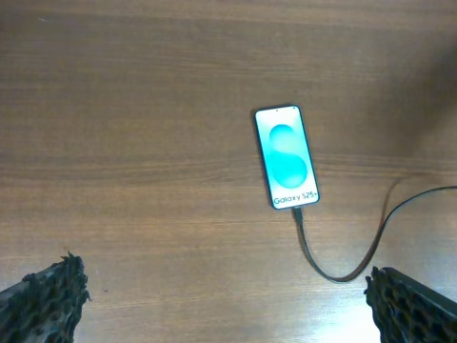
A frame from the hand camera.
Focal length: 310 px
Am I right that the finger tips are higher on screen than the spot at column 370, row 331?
yes

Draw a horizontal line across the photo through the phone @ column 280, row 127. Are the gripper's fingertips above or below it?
below

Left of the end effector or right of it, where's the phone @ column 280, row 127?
right

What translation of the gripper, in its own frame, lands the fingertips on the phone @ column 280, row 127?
right: 7.6 cm, down: 8.0 cm, forward: 40.2 cm

